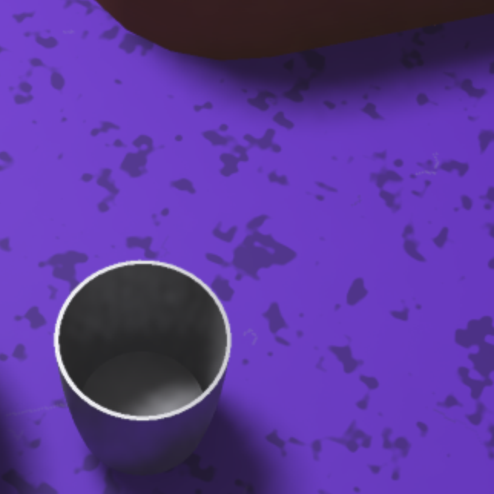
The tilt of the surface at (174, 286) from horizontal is 89°.
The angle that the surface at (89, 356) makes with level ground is 84°.
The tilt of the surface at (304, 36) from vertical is 0°.
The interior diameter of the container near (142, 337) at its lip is 4.4 cm.
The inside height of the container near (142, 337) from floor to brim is 5.1 cm.
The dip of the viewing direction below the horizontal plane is 60°.
